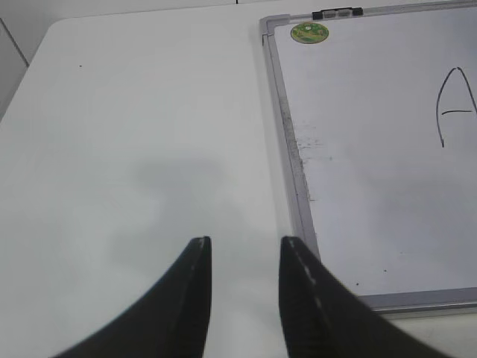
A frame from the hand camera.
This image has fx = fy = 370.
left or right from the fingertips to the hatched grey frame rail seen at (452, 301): right
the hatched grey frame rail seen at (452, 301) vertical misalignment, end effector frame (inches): 5.1 down
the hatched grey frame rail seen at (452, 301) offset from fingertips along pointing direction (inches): 5.4
